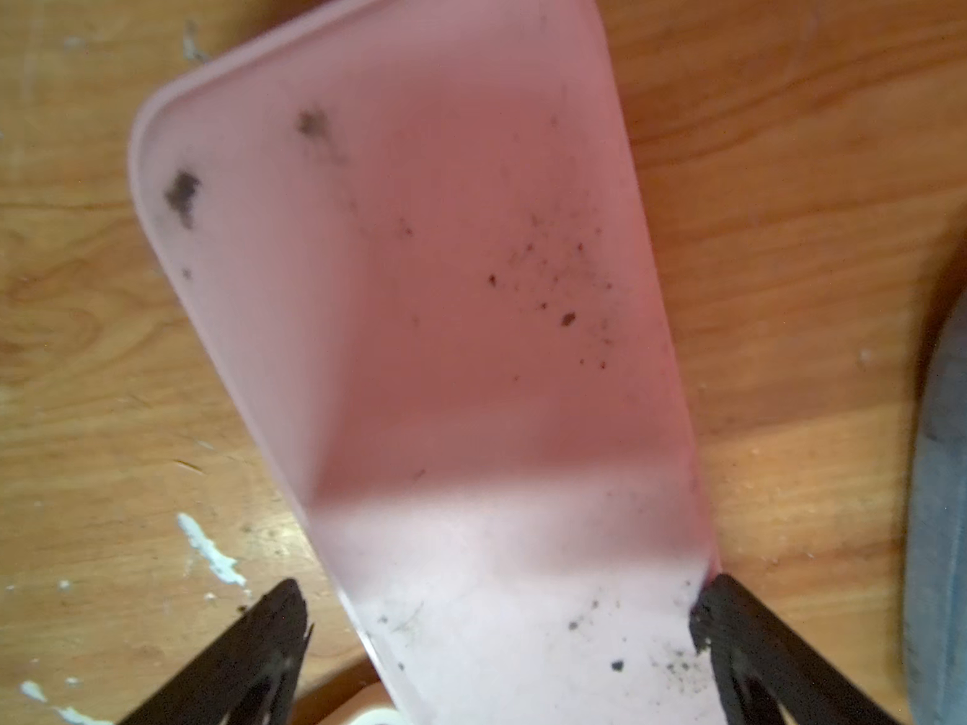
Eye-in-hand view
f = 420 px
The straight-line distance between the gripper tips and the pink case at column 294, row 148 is 9.5 centimeters.
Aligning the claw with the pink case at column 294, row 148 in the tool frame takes 3.6 centimeters left and 8.6 centimeters up.
